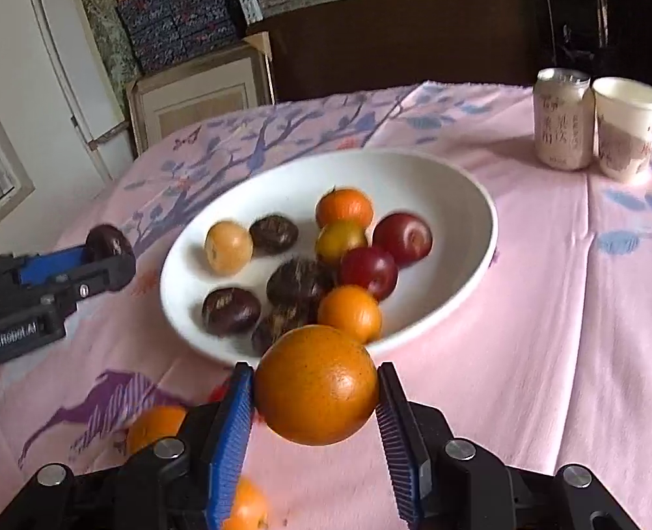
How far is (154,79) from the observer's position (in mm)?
1319

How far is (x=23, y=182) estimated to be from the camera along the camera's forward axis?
1112mm

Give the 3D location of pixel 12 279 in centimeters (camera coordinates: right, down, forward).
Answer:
(-19.1, 0.8, 19.0)

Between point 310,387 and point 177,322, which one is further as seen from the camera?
point 177,322

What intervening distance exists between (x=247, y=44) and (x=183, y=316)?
1162 millimetres

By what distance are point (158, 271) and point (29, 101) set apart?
4.102 feet

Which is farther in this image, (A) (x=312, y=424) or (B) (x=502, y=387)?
(B) (x=502, y=387)

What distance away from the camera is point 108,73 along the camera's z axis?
1319 mm

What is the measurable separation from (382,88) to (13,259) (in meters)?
1.134

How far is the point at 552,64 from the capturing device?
889 millimetres

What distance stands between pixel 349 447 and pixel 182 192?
41.6 cm

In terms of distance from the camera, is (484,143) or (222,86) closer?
(484,143)

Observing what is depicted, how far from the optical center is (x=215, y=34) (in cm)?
126.1

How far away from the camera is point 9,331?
124mm

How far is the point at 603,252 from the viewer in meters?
0.244

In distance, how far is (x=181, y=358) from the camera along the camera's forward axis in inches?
10.88

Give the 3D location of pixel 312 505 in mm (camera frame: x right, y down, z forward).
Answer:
(-6, 121, 176)

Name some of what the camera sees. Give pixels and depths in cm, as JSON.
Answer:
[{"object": "orange", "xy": [317, 394], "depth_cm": 10.1}, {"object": "pink patterned tablecloth", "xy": [607, 350], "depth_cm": 18.9}, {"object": "paper cup", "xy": [626, 129], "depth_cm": 26.3}, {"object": "drink can", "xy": [565, 119], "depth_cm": 30.5}]
